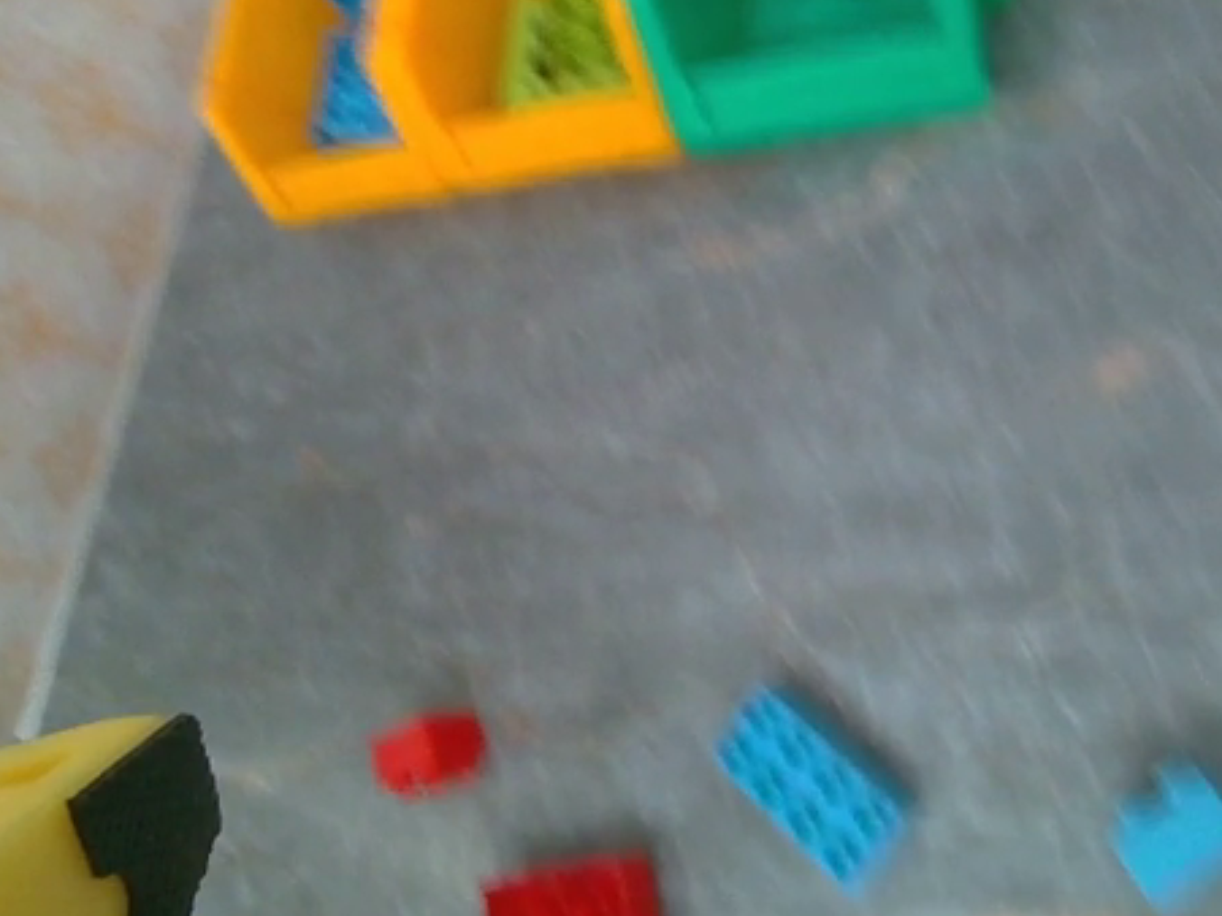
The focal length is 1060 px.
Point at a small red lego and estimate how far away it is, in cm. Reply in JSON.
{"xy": [426, 754], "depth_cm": 40.7}
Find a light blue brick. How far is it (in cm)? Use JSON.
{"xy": [819, 784], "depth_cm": 34.1}
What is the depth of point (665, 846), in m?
0.384
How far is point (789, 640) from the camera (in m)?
0.379
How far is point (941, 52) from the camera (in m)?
0.353
